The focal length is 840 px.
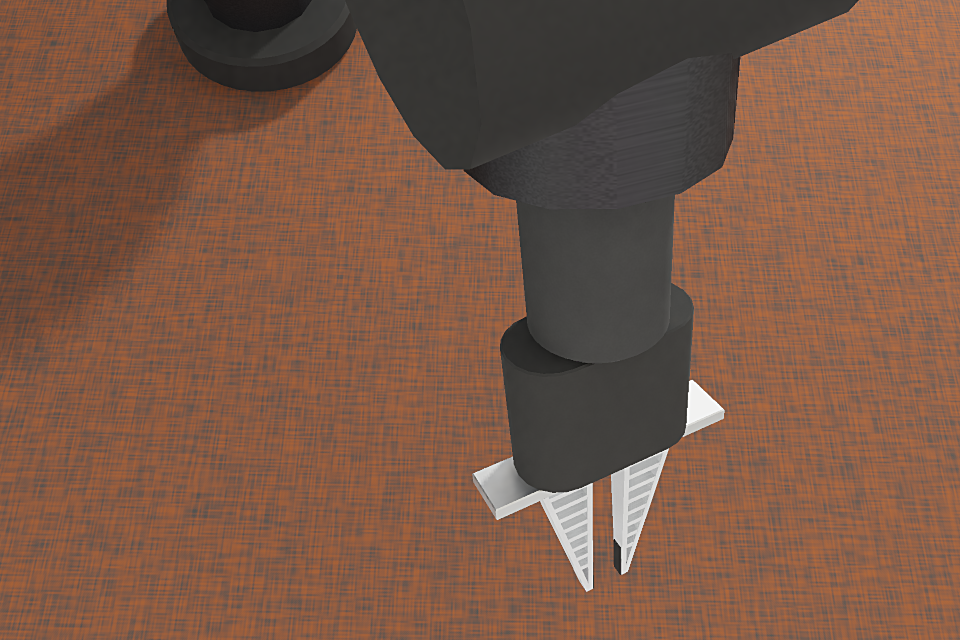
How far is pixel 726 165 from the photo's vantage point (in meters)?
0.614

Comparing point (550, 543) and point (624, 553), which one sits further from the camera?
point (550, 543)

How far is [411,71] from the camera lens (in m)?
0.217

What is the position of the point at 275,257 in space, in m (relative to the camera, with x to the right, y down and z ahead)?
(-0.141, -0.043, 0.575)

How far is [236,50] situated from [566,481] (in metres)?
0.441

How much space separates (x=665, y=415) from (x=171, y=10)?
1.651ft

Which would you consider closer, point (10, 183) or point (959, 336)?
point (959, 336)

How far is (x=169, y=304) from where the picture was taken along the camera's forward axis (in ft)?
1.833

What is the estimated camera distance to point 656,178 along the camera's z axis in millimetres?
222

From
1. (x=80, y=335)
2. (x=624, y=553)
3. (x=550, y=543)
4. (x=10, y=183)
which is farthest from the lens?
(x=10, y=183)

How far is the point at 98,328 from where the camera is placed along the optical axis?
55.0 centimetres

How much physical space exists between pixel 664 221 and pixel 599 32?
0.293 ft

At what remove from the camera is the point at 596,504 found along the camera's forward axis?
50.8cm

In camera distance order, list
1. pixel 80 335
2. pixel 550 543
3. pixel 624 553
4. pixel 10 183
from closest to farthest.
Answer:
pixel 624 553 → pixel 550 543 → pixel 80 335 → pixel 10 183

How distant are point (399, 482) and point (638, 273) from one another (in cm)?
29.3

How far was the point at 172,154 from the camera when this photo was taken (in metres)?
0.609

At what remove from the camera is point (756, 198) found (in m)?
0.602

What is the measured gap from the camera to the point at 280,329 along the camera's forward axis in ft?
1.813

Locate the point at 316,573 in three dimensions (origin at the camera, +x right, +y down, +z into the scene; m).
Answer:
(-0.095, 0.148, 0.488)

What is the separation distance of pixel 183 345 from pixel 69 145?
0.625ft

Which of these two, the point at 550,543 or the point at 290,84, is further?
the point at 290,84

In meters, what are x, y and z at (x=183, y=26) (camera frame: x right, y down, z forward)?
(-0.218, -0.216, 0.615)

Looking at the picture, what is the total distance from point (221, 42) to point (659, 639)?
1.641 ft
